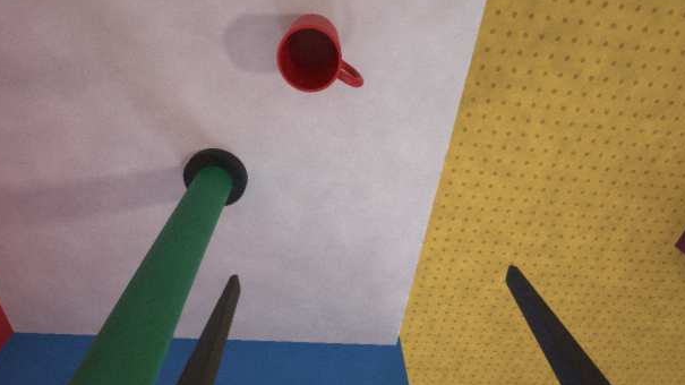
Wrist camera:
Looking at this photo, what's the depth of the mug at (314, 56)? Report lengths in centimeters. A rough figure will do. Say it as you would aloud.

Forty-eight centimetres

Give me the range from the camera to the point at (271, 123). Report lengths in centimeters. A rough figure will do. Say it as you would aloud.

Fifty-three centimetres

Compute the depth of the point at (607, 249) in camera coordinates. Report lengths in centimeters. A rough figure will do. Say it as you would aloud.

One hundred fifty-one centimetres

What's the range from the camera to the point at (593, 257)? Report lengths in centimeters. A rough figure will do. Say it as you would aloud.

One hundred fifty-three centimetres

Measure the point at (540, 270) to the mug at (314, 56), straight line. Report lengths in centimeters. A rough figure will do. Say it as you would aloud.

One hundred forty-seven centimetres

